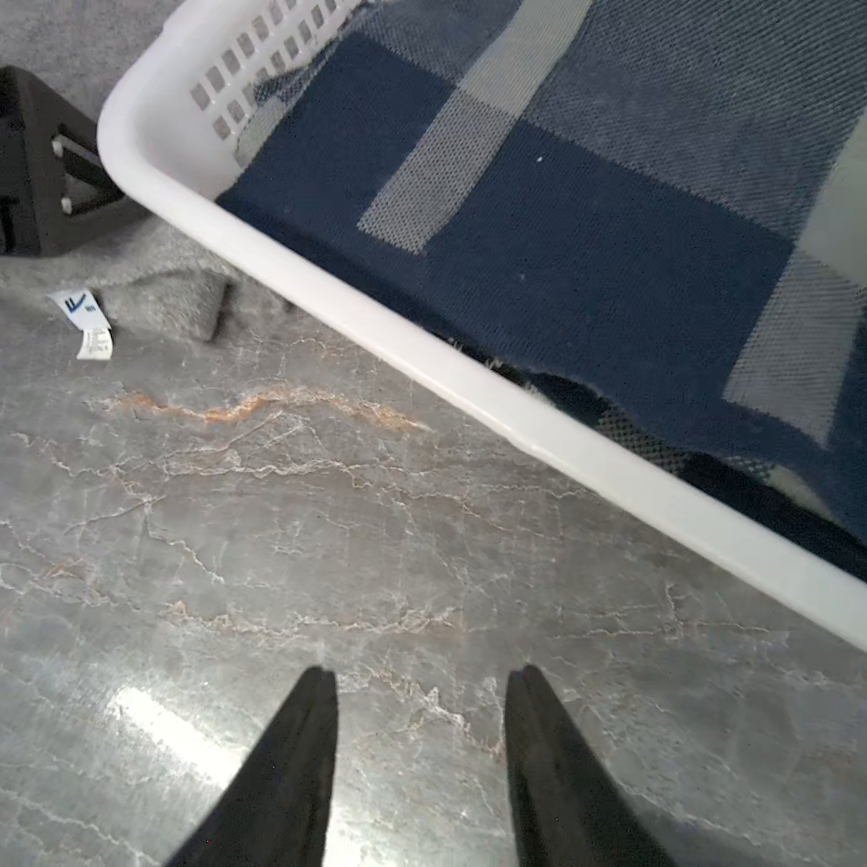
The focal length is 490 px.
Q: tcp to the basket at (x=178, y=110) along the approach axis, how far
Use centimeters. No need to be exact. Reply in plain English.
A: Along the gripper's pointing direction, the basket at (x=178, y=110) lies ahead of the fingertips by 16 cm.
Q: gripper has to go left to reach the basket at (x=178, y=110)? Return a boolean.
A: True
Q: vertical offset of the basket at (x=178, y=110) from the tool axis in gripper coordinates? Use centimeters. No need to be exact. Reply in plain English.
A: The TCP, moving up or down in the gripper's frame to center on the basket at (x=178, y=110), needs to go 11 cm up.
